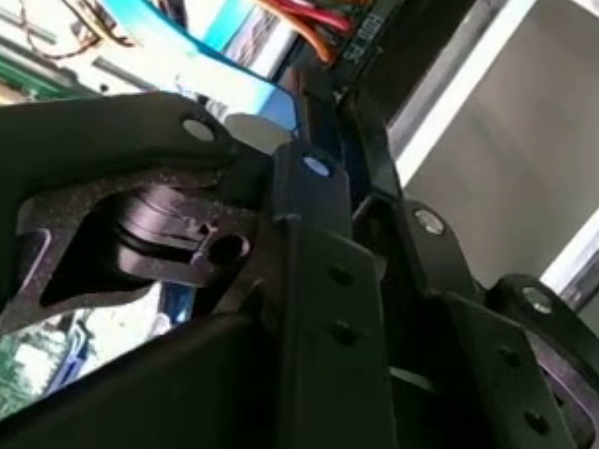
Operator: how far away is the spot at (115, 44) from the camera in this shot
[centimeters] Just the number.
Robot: 29.9
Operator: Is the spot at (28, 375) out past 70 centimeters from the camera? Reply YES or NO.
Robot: NO.
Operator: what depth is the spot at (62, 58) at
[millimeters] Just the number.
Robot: 300
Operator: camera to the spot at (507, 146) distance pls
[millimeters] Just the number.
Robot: 267
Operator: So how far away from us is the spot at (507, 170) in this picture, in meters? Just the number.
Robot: 0.261
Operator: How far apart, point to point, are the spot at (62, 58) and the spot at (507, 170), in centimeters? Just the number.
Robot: 17.4
